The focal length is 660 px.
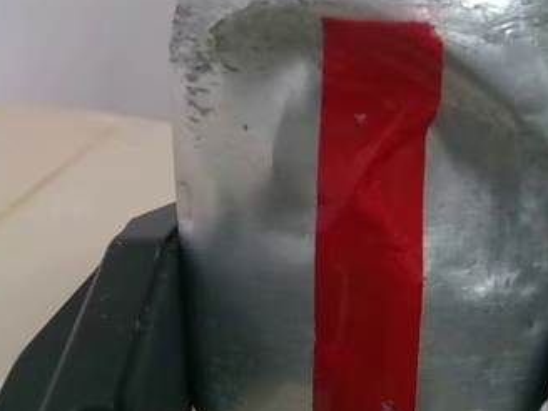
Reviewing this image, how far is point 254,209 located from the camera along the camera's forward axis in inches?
2.79

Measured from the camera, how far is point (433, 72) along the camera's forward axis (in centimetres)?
6.2

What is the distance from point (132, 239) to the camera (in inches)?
3.20

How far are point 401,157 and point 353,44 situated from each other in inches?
0.48

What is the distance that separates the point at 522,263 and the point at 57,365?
48mm

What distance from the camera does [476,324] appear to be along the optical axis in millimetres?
71

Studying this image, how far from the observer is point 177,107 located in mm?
74

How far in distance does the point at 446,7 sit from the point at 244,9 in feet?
0.065

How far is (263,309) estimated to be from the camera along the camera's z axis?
74 mm

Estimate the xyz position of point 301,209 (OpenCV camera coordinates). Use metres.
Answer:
(0.003, 0.000, 0.069)

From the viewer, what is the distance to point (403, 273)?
0.223ft

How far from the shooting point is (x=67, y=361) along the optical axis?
64 mm

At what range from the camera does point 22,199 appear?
468 millimetres

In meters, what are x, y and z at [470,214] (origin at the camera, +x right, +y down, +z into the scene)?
(0.020, 0.001, 0.067)

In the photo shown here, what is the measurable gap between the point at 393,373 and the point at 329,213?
0.064ft

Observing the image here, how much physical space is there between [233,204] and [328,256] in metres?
0.012

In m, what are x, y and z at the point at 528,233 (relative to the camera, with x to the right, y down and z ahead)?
(0.027, 0.003, 0.069)
